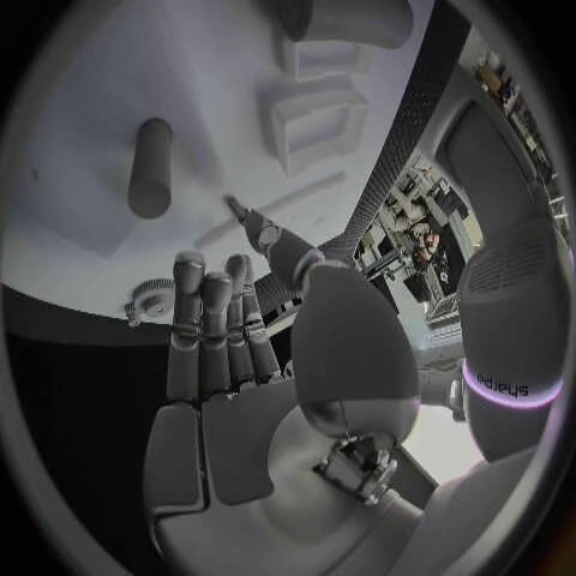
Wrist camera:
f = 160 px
Out of the spot at pixel (202, 209) and the short cylinder @ (150, 168), the one further from the camera is the spot at pixel (202, 209).
Measured from the camera, the spot at pixel (190, 246) is 14.4 cm away.
Of the two, the spot at pixel (201, 119) and the spot at pixel (387, 144), the one nearest the camera is the spot at pixel (201, 119).
Between the spot at pixel (342, 163) and the spot at pixel (309, 221), the one that comes first in depth is the spot at pixel (342, 163).
In this image, the depth of the spot at pixel (138, 282) is roughly 13.6 cm.
The estimated distance from the short cylinder @ (150, 168) to the spot at pixel (190, 246) is 11.4 cm.
